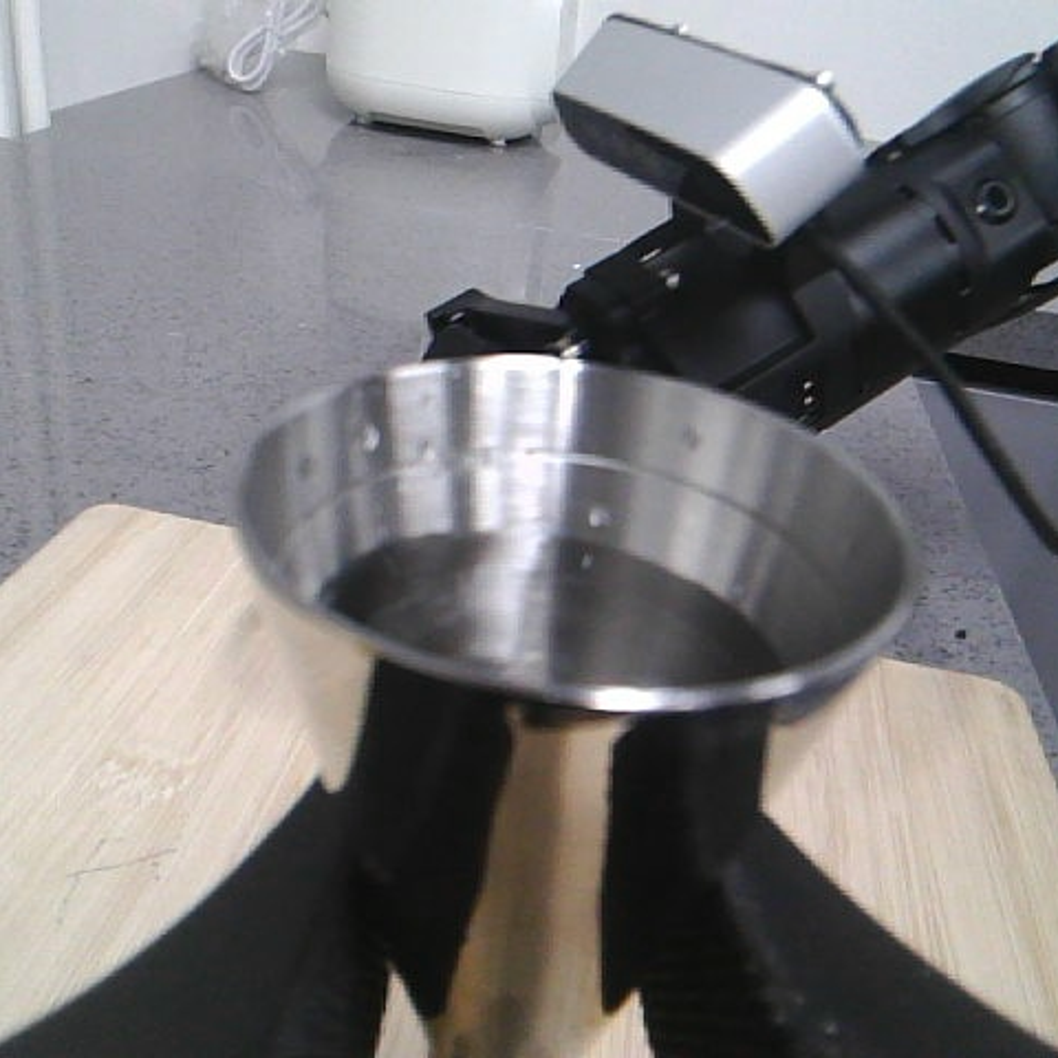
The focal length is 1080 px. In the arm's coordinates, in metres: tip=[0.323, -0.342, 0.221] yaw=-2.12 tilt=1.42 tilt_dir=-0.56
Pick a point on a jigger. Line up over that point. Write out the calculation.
Jigger: pixel (569, 554)
Going straight down, the gripper lands at: (522, 794)
Error right in the picture ≈ 0.002 m
Error up in the picture ≈ 0.002 m
Picture right, in the arm's axes = (cos(yaw), sin(yaw)) = (cos(-2.12), sin(-2.12)) = (-0.522, -0.853)
Picture up, in the arm's axes = (-sin(yaw), cos(yaw)) = (0.853, -0.522)
Move = error right × picture right + error up × picture up = 0.002 × (-0.522, -0.853) + 0.002 × (0.853, -0.522) = (0.001, -0.003) m
Goal = tip + move = (0.323, -0.342) + (0.001, -0.003) = (0.324, -0.345) m
Distance to move = √(0.001² + (-0.003)²) = 0.003 m
Lined up to begin with (within 0.02 m)? 0.003 < 0.02, so yes
